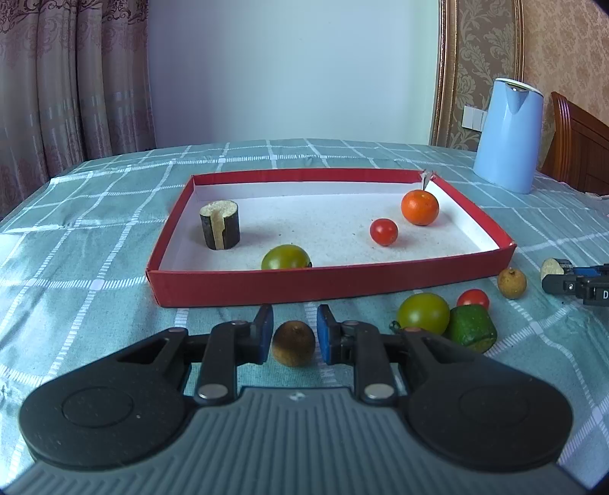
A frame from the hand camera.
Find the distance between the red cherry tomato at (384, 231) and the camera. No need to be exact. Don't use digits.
twenty-five centimetres
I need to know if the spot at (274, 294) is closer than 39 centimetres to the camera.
yes
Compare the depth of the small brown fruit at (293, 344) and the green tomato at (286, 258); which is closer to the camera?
the small brown fruit
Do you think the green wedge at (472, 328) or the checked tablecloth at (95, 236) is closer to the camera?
the green wedge
